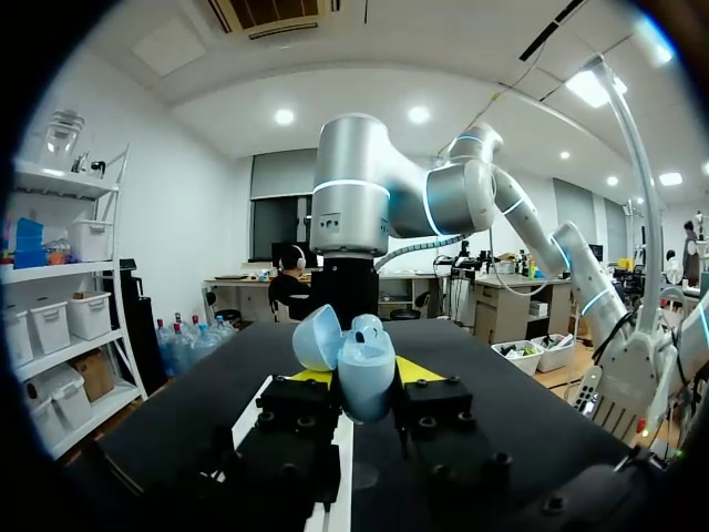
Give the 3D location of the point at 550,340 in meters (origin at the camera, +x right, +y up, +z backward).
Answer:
(1.436, -0.546, -1.333)

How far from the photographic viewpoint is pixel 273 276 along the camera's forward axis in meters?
2.32

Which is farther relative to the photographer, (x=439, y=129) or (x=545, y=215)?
(x=545, y=215)

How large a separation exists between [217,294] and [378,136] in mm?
3195

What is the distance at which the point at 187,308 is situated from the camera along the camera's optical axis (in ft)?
6.33

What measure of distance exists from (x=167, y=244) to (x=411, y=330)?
2.31 meters

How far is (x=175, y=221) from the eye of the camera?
1743 millimetres

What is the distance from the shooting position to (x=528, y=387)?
0.958 ft

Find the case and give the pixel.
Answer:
(367,375)

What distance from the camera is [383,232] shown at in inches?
10.50

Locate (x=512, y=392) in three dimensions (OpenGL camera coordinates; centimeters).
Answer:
(24.4, -20.3, -29.2)

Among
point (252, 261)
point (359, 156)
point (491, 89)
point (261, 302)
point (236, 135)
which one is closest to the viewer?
point (359, 156)

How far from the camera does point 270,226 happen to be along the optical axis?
312.9cm

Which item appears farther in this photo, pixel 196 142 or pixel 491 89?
pixel 196 142

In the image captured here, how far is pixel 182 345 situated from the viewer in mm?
1265

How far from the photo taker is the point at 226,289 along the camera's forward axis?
2.75m

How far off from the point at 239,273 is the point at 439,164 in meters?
3.26

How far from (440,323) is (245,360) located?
577 millimetres
